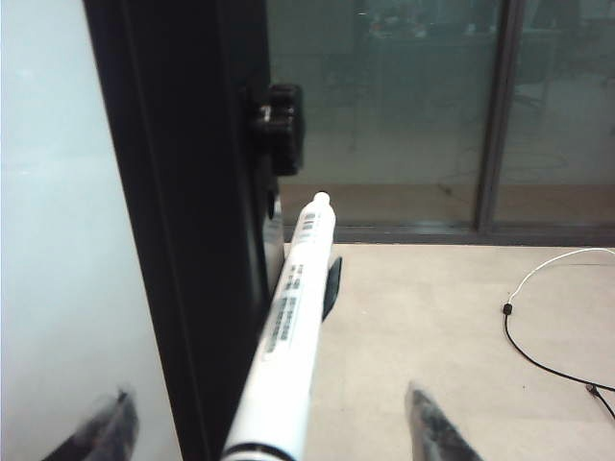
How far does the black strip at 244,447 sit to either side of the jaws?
0.3 centimeters to the left
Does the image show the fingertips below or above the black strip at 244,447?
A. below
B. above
B
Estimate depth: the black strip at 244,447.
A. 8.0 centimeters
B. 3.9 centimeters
A
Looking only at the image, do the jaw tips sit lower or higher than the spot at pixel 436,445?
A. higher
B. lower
A
